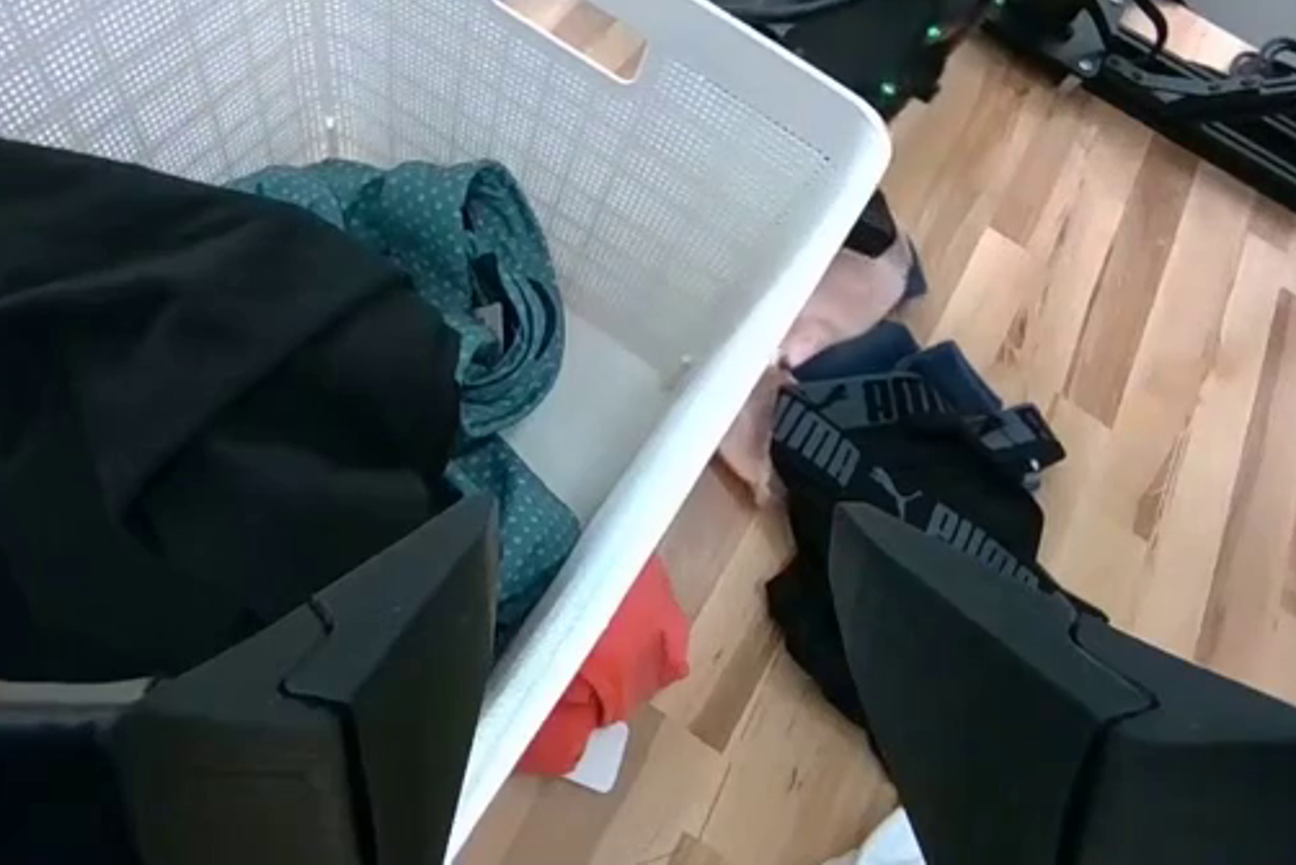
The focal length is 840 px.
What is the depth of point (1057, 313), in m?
0.59
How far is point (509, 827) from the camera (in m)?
0.39
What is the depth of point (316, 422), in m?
0.27
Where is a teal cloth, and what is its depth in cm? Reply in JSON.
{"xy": [445, 272], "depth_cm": 44.3}
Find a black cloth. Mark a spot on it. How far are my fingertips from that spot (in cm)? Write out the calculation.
Where the fingertips would meet: at (668, 554), depth ≈ 11.0 cm
Black cloth: at (96, 378), depth ≈ 25.4 cm
Ahead = object depth - fingertip depth = 25.4 - 11.0 = 14.4 cm
Right of the fingertips ≈ -16.1 cm
Down from the fingertips ≈ -2.8 cm
Total distance = √(ahead² + right² + down²) = √(14.4² + (-16.1)² + (-2.8)²) = 21.8 cm
